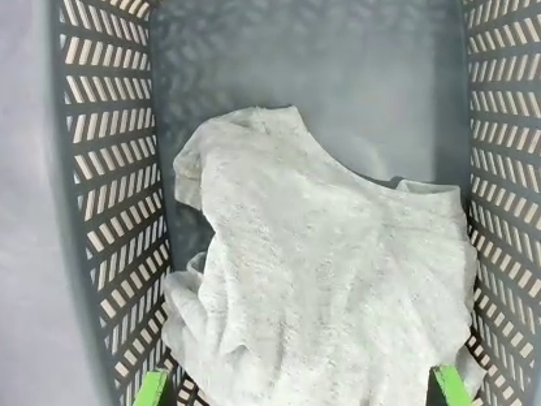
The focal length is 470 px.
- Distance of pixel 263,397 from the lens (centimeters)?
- Approx. 18.6 cm
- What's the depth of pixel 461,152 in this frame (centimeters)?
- Approx. 28.6 cm
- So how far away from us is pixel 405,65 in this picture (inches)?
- Approx. 11.0 in
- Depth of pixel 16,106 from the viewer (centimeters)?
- Approx. 121.0 cm
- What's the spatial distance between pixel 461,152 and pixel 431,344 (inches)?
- Approx. 5.0 in
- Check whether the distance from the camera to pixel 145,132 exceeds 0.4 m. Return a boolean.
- False
